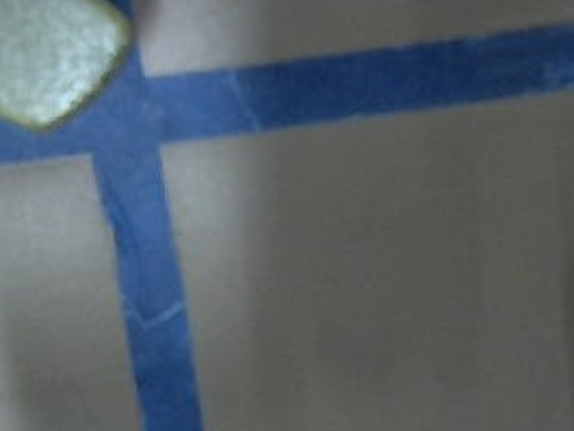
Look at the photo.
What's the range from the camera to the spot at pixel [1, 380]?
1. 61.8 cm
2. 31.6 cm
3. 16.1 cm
3

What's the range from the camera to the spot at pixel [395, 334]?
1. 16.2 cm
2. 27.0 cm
1

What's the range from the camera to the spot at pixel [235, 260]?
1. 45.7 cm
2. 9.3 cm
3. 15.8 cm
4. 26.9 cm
3

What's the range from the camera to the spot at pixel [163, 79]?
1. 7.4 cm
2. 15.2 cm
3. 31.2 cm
2

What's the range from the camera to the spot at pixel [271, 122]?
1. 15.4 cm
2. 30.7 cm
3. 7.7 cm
1

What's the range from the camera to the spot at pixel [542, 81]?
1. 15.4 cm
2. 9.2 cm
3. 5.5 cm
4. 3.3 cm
1

